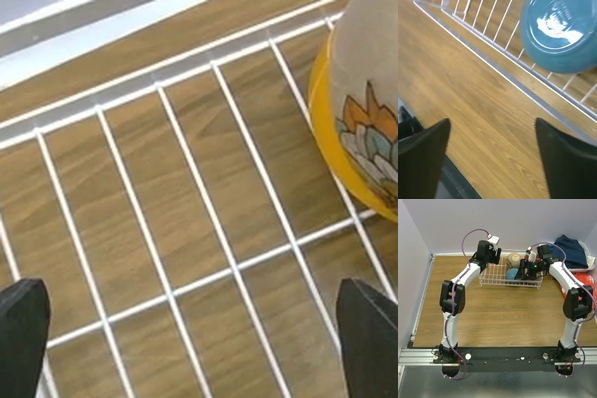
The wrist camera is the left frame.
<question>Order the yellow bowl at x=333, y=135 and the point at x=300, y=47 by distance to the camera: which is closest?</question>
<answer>the yellow bowl at x=333, y=135</answer>
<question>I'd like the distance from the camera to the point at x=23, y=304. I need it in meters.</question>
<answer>0.132m</answer>
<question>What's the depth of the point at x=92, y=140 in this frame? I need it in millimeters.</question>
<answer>329mm</answer>
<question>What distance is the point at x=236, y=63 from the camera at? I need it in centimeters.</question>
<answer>33.9cm</answer>
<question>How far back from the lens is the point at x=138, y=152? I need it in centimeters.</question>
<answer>32.6cm</answer>
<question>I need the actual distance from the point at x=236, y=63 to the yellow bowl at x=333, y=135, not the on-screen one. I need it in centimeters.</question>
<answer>9.9cm</answer>
